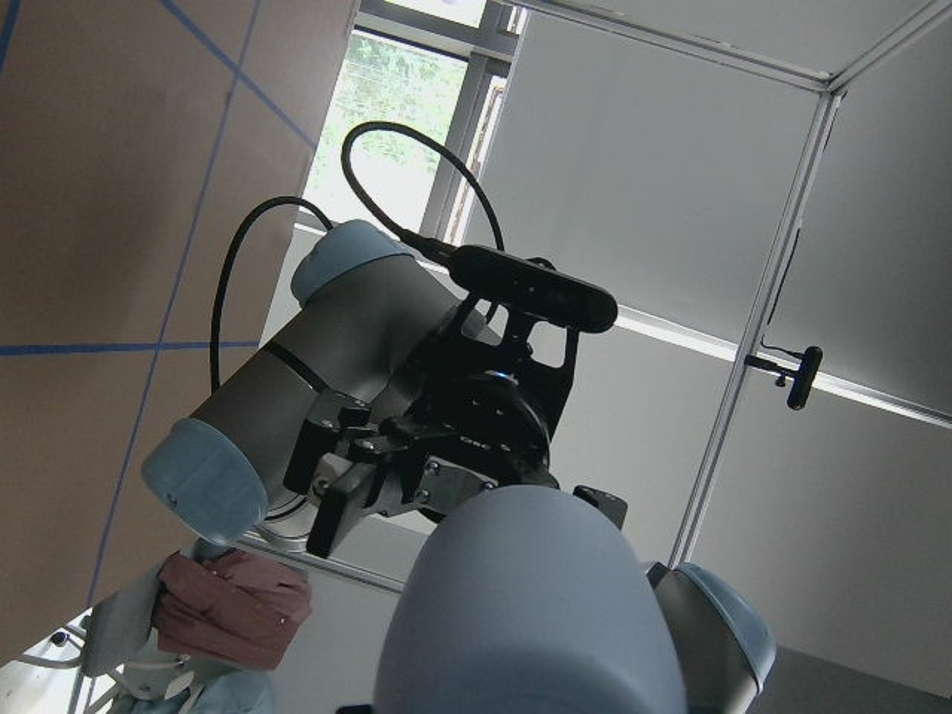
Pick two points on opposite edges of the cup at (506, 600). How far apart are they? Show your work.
Physical span ≈ 5.6 cm
Opposite edges: (399, 600), (656, 600)
Apparent span = 656 − 399 = 257 px
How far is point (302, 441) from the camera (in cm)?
28.8
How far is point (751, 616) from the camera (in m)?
0.645
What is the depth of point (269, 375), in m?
0.481
